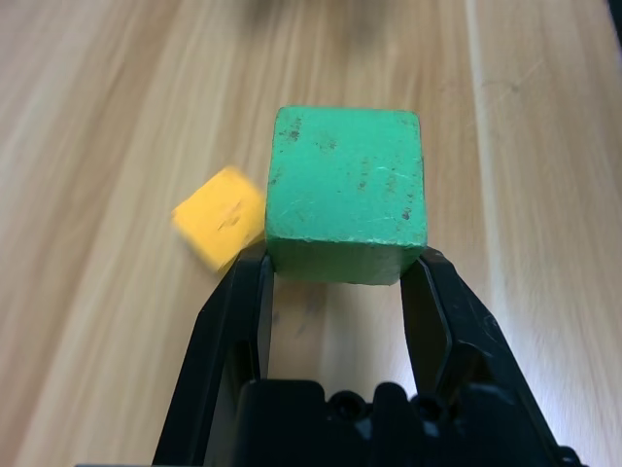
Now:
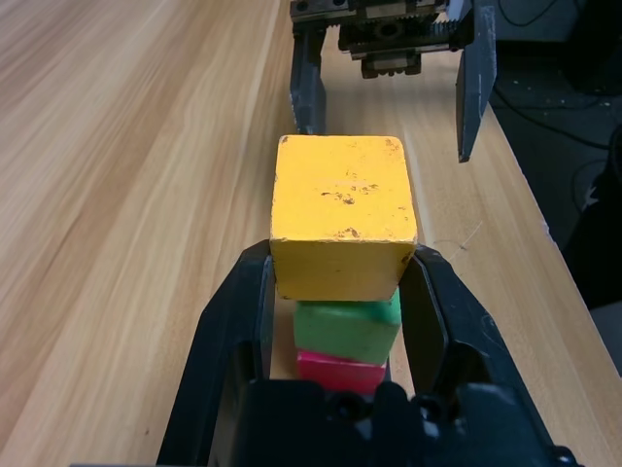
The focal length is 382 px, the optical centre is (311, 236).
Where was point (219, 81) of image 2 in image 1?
out of view
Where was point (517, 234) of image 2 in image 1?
[582, 69]
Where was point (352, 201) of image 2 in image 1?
moved
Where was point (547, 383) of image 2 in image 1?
[586, 217]
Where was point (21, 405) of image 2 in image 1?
[97, 230]
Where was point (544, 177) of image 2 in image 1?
out of view
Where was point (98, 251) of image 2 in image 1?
[143, 103]
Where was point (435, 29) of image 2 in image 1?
out of view
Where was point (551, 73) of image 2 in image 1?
out of view
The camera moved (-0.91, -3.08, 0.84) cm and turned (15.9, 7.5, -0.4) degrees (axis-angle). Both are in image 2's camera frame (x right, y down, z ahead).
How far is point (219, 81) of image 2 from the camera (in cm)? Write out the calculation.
In image 1: out of view, so can't triangulate
Depth by eye ≈ 40.9 cm
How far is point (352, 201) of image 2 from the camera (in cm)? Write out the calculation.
In image 1: it moved, so can't triangulate
Depth by eye ≈ 10.4 cm
